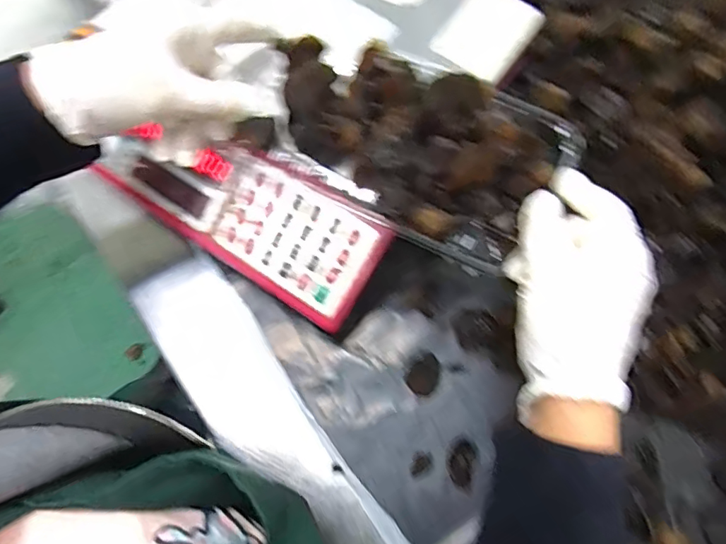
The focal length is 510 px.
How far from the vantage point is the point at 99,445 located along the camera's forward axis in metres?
0.233

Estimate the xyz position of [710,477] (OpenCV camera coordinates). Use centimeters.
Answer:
(27.2, 16.1, 39.6)

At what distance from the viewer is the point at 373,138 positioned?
340 millimetres

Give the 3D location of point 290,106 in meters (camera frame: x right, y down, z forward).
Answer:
(-0.050, -0.115, 0.355)

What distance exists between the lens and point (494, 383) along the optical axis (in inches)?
16.48

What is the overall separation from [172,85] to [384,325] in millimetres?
245

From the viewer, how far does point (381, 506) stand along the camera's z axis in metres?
0.395

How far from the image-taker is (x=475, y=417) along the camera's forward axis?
41.2 centimetres

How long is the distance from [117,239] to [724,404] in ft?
1.804

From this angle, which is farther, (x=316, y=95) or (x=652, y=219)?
(x=652, y=219)

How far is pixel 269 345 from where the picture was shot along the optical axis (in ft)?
1.445

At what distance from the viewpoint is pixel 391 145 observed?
33.3 centimetres

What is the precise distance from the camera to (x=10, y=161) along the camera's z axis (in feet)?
1.000

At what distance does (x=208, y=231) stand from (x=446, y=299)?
0.684ft

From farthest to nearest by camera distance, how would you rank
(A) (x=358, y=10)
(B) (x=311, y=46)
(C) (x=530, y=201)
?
(A) (x=358, y=10) > (B) (x=311, y=46) > (C) (x=530, y=201)

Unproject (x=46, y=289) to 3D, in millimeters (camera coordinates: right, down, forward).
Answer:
(-307, 17, 496)

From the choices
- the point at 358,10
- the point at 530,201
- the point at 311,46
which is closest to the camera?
the point at 530,201

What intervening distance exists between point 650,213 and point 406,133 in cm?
24.3

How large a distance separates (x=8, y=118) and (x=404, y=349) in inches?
12.49

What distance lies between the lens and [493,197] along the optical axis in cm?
34.9

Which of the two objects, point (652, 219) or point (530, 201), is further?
point (652, 219)

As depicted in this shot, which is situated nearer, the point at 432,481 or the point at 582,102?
the point at 432,481

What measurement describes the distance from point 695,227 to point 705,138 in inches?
2.87
